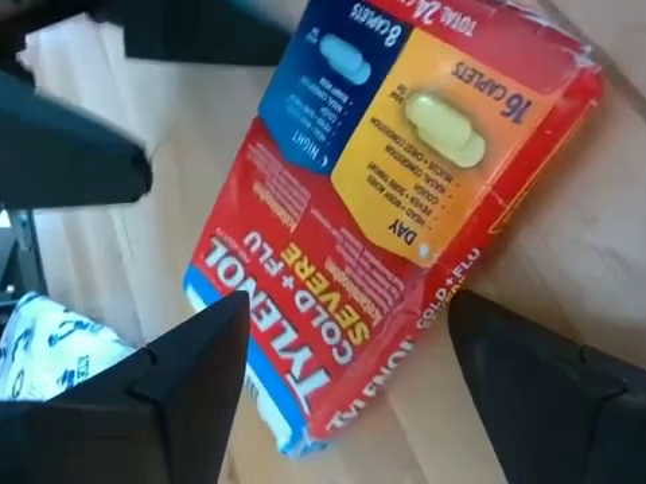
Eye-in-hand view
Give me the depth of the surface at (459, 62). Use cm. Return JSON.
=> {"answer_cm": 9.0}
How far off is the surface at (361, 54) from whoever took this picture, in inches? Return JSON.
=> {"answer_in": 4.1}
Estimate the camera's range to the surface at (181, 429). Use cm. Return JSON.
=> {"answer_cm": 6.2}
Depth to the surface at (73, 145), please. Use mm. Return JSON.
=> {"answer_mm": 79}
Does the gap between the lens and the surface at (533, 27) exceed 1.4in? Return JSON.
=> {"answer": true}
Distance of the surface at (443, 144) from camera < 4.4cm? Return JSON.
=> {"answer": false}
